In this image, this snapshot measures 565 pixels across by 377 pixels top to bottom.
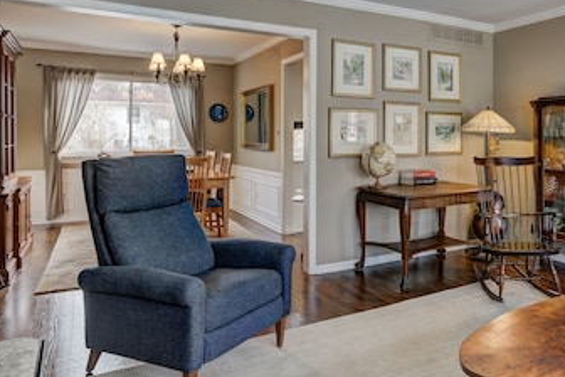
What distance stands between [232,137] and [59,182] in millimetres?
2472

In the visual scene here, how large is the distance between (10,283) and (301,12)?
3.22 metres

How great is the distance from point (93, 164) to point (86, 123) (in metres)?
4.89

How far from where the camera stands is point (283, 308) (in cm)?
279

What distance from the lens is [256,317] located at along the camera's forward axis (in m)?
2.62

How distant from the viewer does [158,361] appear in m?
2.37

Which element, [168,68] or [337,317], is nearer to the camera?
[337,317]

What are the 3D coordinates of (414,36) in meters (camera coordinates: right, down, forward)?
(1.31, -1.51, 4.59)

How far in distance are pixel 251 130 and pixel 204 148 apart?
37.6 inches

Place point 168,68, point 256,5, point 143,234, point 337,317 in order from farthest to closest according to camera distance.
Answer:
point 168,68 → point 256,5 → point 337,317 → point 143,234

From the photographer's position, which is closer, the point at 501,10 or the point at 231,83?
the point at 501,10

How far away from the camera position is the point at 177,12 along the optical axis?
3648 mm

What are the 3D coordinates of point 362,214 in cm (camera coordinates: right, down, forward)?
(74, 22, 440)

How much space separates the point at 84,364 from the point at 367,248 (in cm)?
253

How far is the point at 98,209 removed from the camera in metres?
2.72

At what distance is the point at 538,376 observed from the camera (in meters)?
1.61

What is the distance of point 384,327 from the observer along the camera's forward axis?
3.11m

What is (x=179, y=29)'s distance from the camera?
18.5 feet

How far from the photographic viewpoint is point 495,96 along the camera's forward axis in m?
4.98

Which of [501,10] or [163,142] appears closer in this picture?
[501,10]

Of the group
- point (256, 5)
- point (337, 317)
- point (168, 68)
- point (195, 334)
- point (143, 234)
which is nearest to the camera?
point (195, 334)

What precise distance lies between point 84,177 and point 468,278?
299 centimetres

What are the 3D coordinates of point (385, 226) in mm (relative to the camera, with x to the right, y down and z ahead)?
(1015, 353, 4687)
